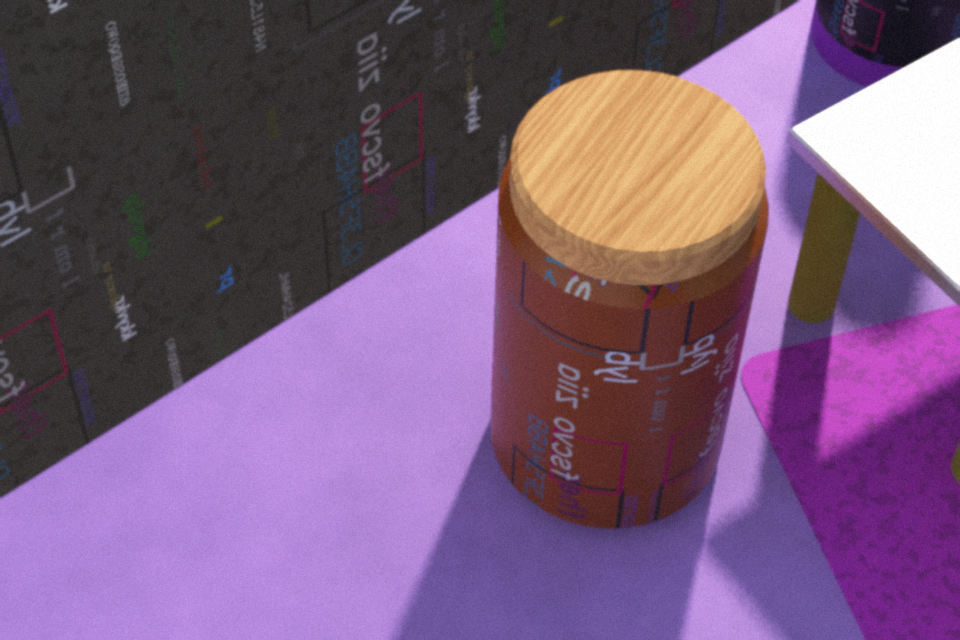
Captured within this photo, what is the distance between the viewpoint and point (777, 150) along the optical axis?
779 millimetres

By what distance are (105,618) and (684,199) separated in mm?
243

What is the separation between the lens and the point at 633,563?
0.663 meters

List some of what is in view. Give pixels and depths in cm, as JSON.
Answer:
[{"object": "jar", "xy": [623, 294], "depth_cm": 56.5}]

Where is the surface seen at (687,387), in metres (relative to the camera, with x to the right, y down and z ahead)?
(0.065, 0.021, 0.605)

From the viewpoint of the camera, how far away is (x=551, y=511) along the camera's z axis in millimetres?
666

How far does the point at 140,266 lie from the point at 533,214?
0.444m

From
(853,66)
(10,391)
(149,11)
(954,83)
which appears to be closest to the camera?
(954,83)

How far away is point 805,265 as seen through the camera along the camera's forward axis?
70.4cm

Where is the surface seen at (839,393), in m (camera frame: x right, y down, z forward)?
(0.131, 0.027, 0.706)

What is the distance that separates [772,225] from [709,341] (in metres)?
0.175

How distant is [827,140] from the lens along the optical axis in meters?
0.647

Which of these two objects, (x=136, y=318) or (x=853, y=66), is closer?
(x=853, y=66)

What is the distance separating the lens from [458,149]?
109.4 centimetres

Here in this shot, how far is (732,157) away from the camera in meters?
0.575

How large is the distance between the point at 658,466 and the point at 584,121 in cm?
12.3

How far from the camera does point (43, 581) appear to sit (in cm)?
65.5

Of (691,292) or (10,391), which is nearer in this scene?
(691,292)
